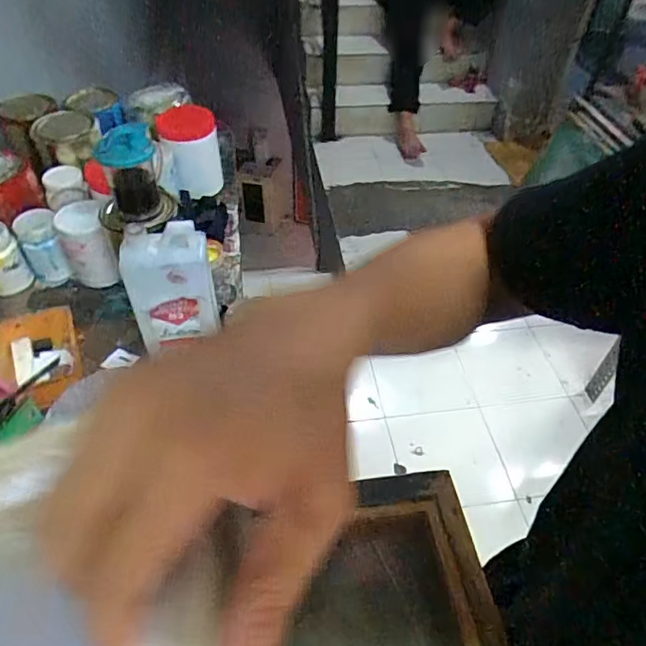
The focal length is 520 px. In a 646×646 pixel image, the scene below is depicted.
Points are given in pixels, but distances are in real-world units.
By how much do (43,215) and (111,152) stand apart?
18.8cm

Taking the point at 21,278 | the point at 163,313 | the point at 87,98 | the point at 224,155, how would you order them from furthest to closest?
the point at 224,155 > the point at 87,98 > the point at 21,278 > the point at 163,313

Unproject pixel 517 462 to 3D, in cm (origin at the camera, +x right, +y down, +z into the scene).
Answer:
(63.4, 45.6, 168.0)

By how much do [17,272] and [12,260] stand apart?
0.022m

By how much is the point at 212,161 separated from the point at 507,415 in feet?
3.959

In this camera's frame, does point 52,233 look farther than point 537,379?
No

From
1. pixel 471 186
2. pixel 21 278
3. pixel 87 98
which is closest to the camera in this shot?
pixel 21 278

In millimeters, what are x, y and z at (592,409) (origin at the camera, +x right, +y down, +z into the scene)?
(835, 269, 1595)

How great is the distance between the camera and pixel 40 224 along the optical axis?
0.761 m

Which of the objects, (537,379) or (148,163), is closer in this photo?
(148,163)

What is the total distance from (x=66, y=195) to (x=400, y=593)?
754 millimetres

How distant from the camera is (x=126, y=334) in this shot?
79.4 centimetres

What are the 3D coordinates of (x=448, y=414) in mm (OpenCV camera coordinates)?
(391, 286, 1614)

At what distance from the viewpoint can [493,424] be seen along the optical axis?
1644 millimetres

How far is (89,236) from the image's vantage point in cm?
74.5

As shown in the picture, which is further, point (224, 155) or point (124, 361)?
point (224, 155)

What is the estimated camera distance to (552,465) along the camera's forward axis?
166.4cm

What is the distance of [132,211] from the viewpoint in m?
0.727

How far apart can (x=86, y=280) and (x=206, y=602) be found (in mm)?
753

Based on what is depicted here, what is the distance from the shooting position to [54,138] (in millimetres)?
873

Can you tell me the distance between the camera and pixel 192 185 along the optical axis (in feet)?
3.065

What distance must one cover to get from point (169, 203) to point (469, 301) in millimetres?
528

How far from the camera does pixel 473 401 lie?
5.328 feet
